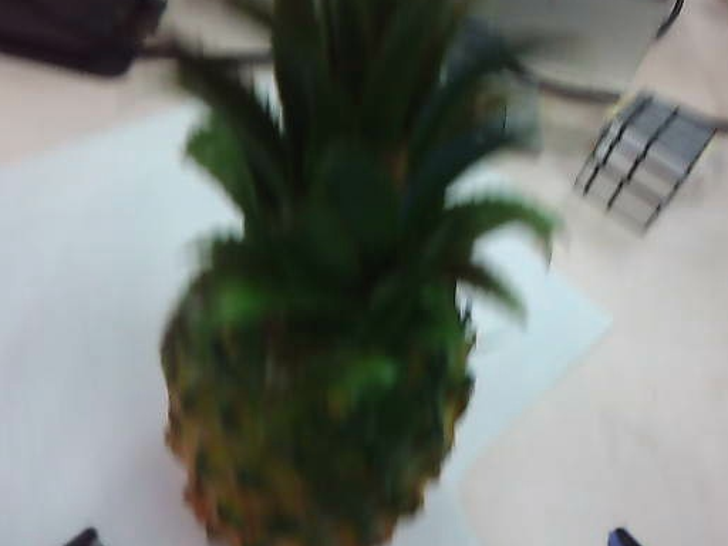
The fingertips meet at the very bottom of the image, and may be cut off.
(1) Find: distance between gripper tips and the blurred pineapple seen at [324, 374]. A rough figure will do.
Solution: 3 inches
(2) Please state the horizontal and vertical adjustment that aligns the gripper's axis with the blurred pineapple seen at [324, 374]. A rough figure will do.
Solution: left: 1 inch / down: 1 inch
